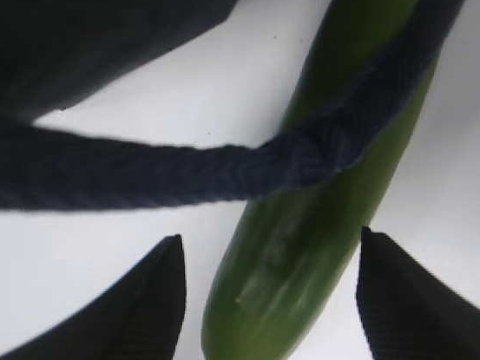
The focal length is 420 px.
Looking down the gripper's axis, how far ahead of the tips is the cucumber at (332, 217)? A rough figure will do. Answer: about 2cm
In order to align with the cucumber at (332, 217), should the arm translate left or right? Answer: right
